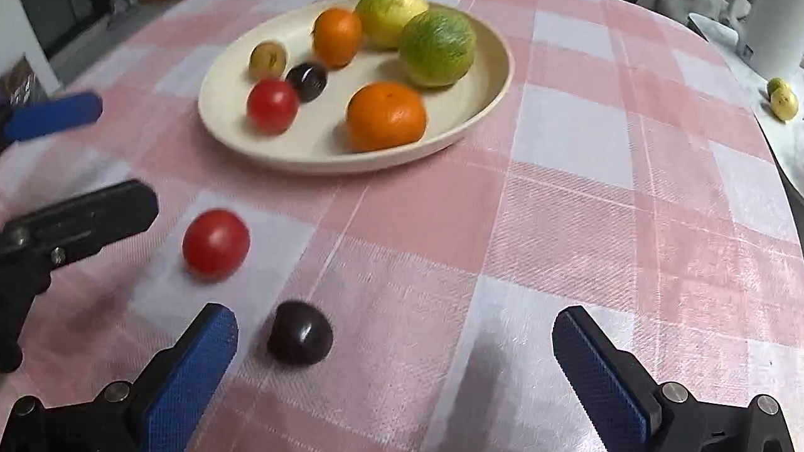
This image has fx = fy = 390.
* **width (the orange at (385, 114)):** 0.039 meters
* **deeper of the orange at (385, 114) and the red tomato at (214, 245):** the orange
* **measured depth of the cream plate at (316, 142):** 0.208 meters
